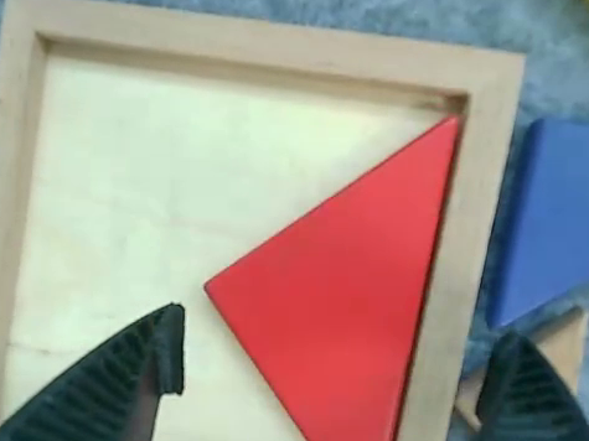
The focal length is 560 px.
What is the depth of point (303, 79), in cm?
12.7
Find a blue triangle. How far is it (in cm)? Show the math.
Pixel: (554, 244)
Opposite edges: (544, 303), (582, 125)
Size in pixels = sqrt((582 - 544)**2 + (303 - 125)**2) = 182 px
Physical size ~ 3.8 cm
Depth = focal length * physical size / size in pixels = 560 * 3.8 / 182 = 11.7 cm
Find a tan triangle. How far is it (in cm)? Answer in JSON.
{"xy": [561, 340], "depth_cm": 11.8}
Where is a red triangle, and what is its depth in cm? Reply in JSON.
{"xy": [321, 304], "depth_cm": 12.6}
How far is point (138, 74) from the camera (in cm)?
13.9
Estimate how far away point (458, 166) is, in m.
0.120
